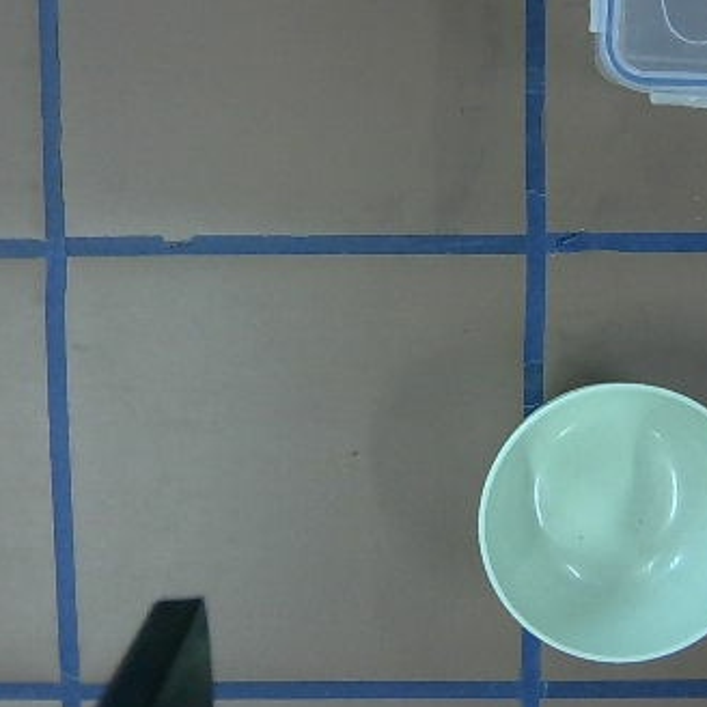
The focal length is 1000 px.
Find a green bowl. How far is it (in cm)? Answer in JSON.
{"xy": [624, 496], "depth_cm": 52.2}
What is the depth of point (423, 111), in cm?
50.8
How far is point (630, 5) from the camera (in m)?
0.43
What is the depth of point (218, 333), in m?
0.52
